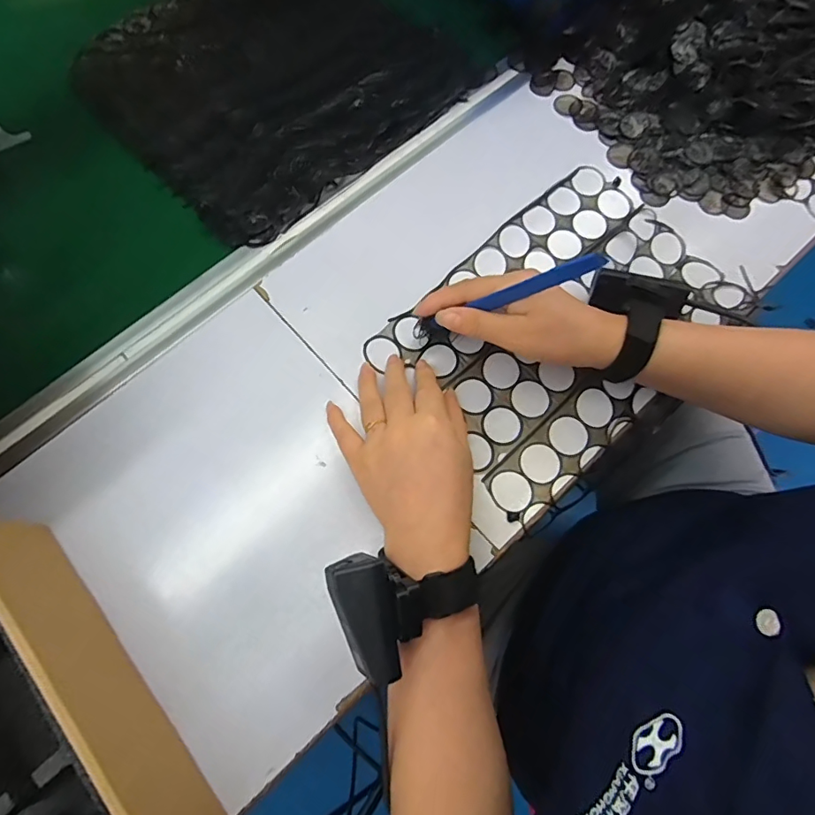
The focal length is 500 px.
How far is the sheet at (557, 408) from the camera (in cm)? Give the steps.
Edges: (474, 526), (757, 294)
Actual size ≈ 31.1 cm
Size in pixels = √((757 − 474)² + (526 − 294)²) = 366 px
Distance = focal length × actual size ÷ size in pixels = 500 × 31.1 ÷ 366 = 42.5 cm
